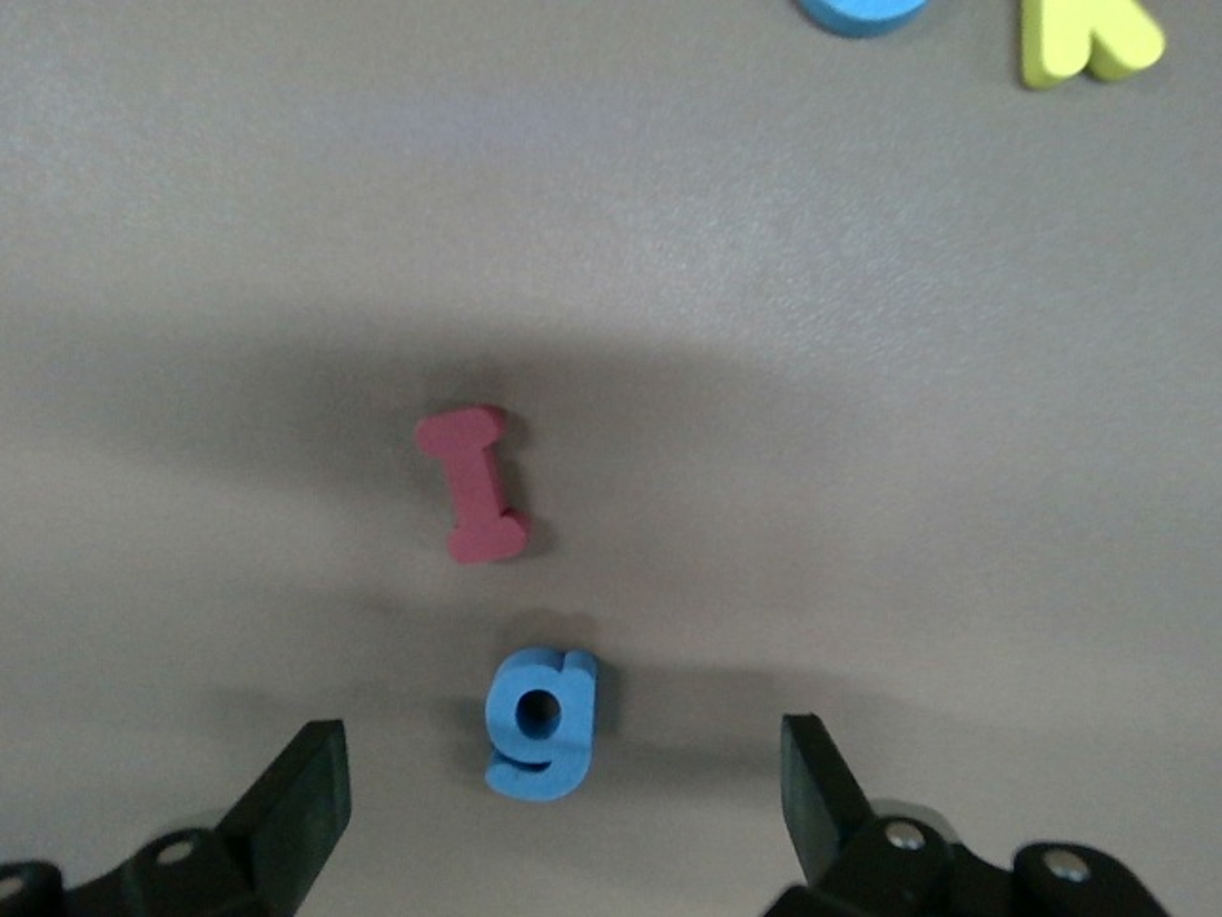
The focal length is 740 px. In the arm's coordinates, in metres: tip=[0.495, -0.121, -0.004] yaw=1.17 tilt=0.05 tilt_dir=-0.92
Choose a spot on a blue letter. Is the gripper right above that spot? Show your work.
Blue letter: at (541, 696)
Spot straight below the gripper: (566, 730)
Gap right in the picture ≈ -0.006 m
Gap up in the picture ≈ 0.006 m
Picture right, in the arm's axes = (cos(yaw), sin(yaw)) = (cos(1.17), sin(1.17)) = (0.390, 0.921)
Picture up, in the arm's axes = (-sin(yaw), cos(yaw)) = (-0.921, 0.390)
Move = gap right * picture right + gap up * picture up = -0.006 * (0.390, 0.921) + 0.006 * (-0.921, 0.390) = (-0.008, -0.003) m
New position = tip + move = (0.495, -0.121) + (-0.008, -0.003) = (0.487, -0.124) m
Distance to move = sqrt((-0.008)^2 + (-0.003)^2) = 0.009 m
Lined up (within 0.02 m)? 0.009 < 0.02, so yes
